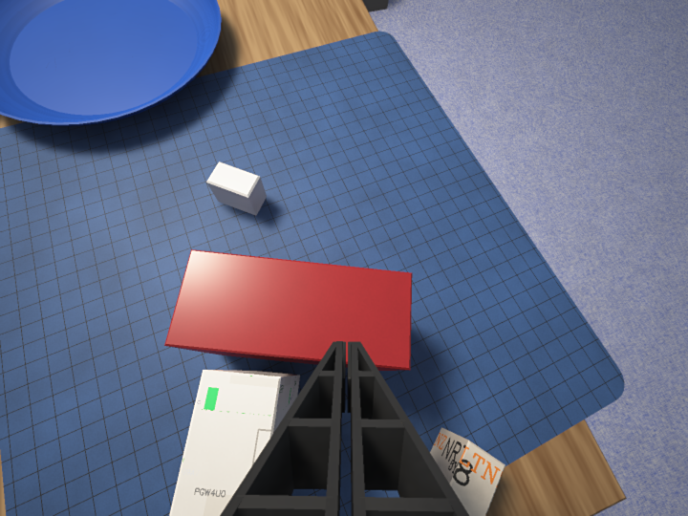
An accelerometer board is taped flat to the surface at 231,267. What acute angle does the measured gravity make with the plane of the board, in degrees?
90
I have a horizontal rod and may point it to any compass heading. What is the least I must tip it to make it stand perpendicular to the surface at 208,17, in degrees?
55
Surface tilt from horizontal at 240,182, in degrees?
0
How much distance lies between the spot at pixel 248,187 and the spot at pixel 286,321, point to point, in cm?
11.4
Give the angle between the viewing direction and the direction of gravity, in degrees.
20
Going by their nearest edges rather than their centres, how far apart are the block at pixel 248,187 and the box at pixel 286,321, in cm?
5.7
